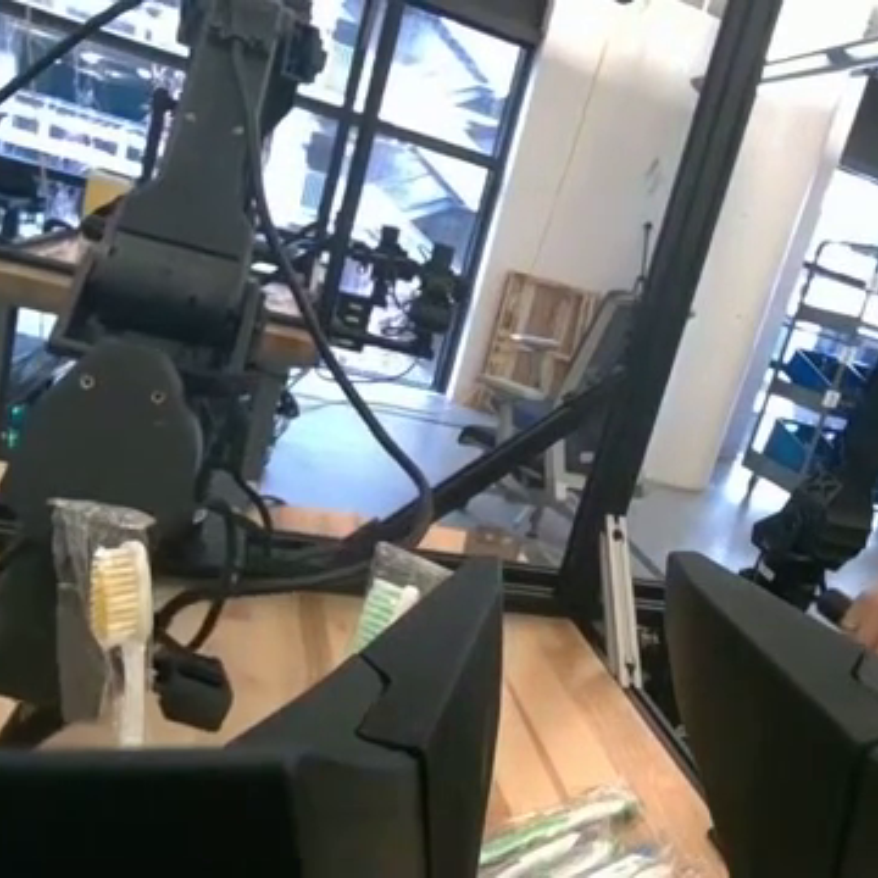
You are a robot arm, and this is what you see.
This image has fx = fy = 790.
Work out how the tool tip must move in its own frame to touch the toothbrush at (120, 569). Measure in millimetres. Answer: left 131 mm, down 61 mm, forward 114 mm
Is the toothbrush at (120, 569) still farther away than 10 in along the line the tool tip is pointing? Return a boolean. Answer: false
